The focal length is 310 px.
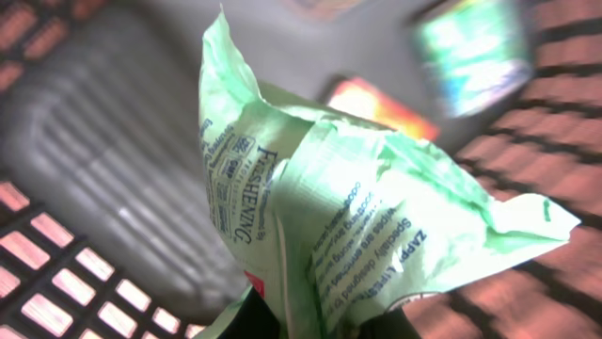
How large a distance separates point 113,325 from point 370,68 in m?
0.250

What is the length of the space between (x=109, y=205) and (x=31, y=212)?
44 mm

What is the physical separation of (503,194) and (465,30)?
0.359 feet

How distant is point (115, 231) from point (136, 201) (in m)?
0.029

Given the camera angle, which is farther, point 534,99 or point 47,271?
point 534,99

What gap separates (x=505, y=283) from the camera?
0.149 meters

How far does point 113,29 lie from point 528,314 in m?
0.277

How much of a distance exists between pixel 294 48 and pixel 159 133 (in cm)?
11.5

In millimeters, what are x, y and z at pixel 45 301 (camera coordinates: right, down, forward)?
(-148, 76, 174)

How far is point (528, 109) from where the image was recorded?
0.224m

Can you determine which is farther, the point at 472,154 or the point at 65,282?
the point at 472,154

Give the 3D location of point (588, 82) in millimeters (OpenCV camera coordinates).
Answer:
(186, -57, 197)

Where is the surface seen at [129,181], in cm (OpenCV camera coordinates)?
(-12.9, 0.8, 22.7)

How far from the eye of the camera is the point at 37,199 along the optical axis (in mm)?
209

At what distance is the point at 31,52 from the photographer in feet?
0.569

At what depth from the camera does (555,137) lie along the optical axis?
0.193m

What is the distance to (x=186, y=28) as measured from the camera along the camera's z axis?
0.205 m

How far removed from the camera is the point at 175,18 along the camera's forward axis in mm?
202

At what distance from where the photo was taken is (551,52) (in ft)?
0.719

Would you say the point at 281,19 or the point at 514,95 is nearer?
the point at 281,19

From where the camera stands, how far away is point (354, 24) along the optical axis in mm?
217
